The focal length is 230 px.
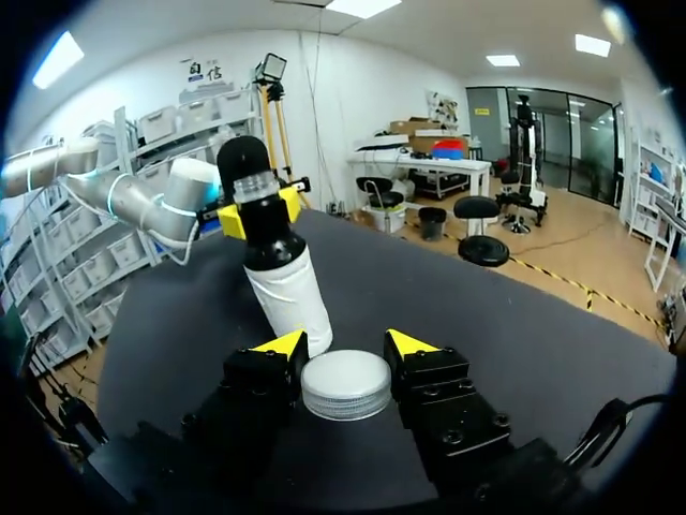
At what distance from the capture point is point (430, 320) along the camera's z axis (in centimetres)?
26.1

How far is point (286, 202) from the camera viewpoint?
0.19 m

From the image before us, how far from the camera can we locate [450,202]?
9.383 ft

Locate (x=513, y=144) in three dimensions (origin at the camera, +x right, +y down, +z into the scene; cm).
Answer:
(206.3, -136.2, 200.5)

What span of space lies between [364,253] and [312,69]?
2636mm

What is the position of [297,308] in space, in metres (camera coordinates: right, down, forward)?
(-0.047, 0.051, 0.203)

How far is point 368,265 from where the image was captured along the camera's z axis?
39.6 centimetres

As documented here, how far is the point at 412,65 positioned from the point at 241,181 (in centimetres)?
415.6

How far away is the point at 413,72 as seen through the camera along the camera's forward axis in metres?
2.76

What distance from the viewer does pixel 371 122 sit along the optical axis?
2.66 meters

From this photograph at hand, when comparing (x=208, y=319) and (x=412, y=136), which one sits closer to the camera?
(x=208, y=319)

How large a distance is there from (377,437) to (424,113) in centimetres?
420.1

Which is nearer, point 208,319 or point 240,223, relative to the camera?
point 240,223

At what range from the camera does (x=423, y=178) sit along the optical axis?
3006 millimetres

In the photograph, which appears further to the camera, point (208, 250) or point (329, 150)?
point (329, 150)

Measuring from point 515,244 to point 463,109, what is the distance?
4000 mm

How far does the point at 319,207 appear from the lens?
2.65m

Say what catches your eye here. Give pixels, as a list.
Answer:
- cap (345, 385)
